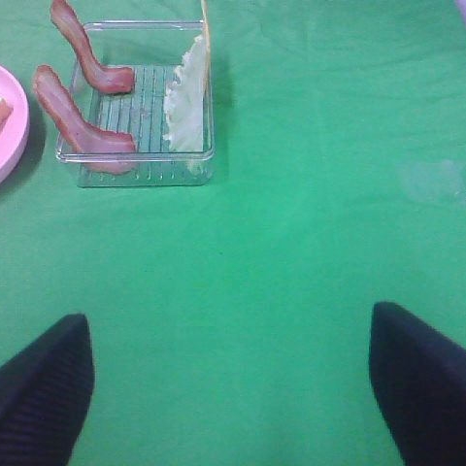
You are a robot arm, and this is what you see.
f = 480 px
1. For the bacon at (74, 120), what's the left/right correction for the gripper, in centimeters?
left: 12.4 centimeters
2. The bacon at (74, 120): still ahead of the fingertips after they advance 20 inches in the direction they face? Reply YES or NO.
NO
